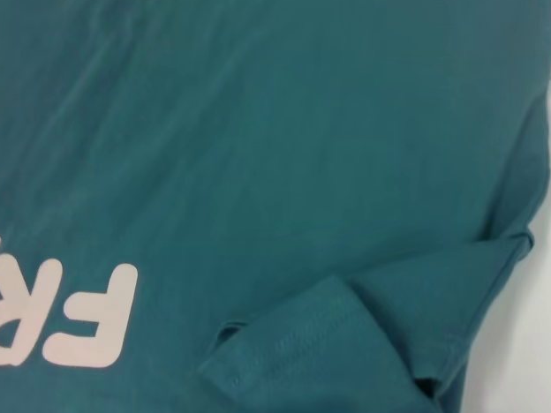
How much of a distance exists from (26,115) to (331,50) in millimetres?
173

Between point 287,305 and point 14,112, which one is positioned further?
point 14,112

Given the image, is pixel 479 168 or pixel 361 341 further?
pixel 479 168

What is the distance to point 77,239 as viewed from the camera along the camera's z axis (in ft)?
0.846

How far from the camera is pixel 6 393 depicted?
225 millimetres

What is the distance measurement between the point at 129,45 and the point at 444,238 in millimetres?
210

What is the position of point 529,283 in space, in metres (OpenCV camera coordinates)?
(0.110, 0.034, 0.234)

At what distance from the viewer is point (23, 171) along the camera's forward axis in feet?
0.914

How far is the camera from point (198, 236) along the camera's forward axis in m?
0.254

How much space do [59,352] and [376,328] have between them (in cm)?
13.5

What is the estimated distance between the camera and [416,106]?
0.922 ft

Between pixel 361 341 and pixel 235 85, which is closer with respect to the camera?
pixel 361 341

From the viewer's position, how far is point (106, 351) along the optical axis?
0.231 meters

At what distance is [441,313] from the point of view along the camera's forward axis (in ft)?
0.729

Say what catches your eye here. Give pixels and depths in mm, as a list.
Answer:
- lettering [86, 307]: 241 mm
- turned sleeve [361, 338]: 216 mm

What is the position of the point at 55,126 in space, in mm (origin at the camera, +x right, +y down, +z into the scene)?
(-119, -43, 292)

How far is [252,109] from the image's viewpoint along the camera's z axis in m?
0.288

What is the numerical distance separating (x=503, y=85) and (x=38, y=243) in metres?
0.248
